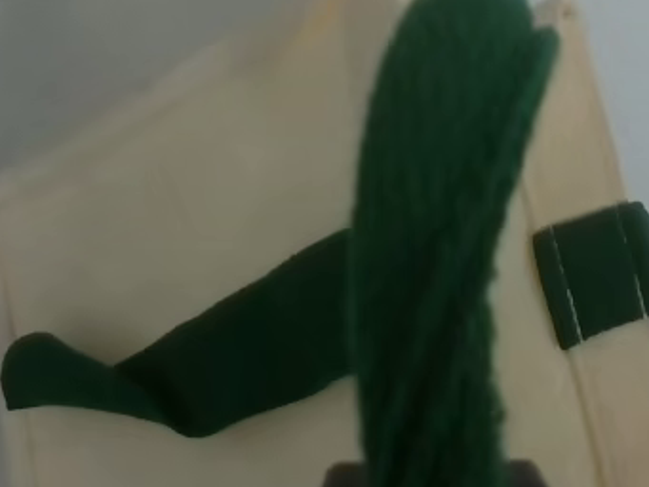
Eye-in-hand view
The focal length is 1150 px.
Prompt: Looking at this photo, what's the depth of the point at (x=145, y=448) (mm)?
Response: 445

Prompt: At what distance from the camera does the point at (x=231, y=174) appear (mm)?
Response: 462

Prompt: What's the range from the camera to the point at (x=58, y=311) (mm)?
Response: 464

Prompt: Along the viewing direction, how far away is the point at (x=137, y=21) (mm)?
Response: 496

Prompt: Does the point at (x=179, y=381) sit beyond the 200 mm mark from the camera? Return a boolean.
Response: true

Prompt: So how far away from us is the point at (x=18, y=430) in this picture (mm)?
Response: 455

